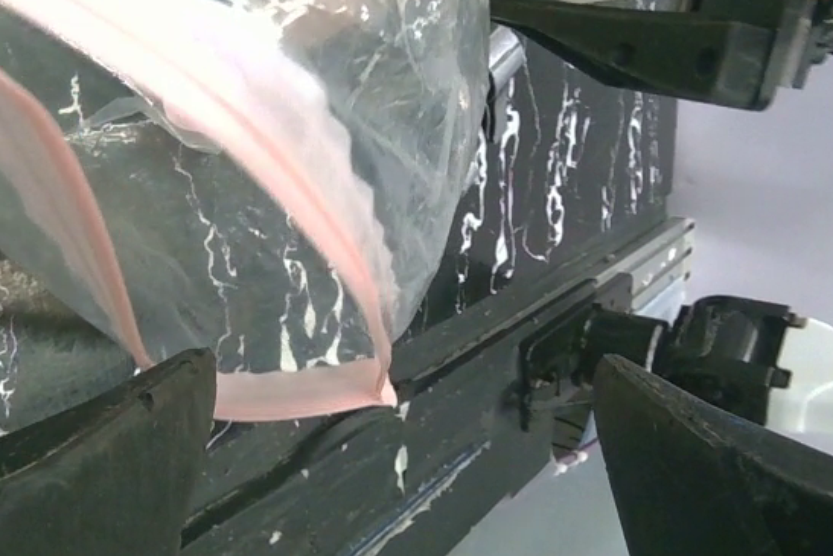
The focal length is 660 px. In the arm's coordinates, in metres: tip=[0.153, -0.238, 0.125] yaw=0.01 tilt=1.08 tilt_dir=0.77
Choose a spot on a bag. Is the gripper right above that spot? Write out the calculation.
Bag: at (227, 212)
Spot straight below the gripper: (123, 297)
Offset right in the image ≈ 0.042 m
Offset up in the image ≈ 0.025 m
Image right, in the arm's axes = (cos(yaw), sin(yaw)) = (cos(0.01), sin(0.01)) = (1.000, 0.010)
Image up, in the arm's axes = (-sin(yaw), cos(yaw)) = (-0.010, 1.000)
Move = offset right · image right + offset up · image up = 0.042 · (1.000, 0.010) + 0.025 · (-0.010, 1.000) = (0.042, 0.025) m
New position = tip + move = (0.153, -0.238) + (0.042, 0.025) = (0.195, -0.213) m
Length of the move = √(0.042² + 0.025²) = 0.049 m
Lined up (within 0.02 m)? 0.049 ≥ 0.02, so no
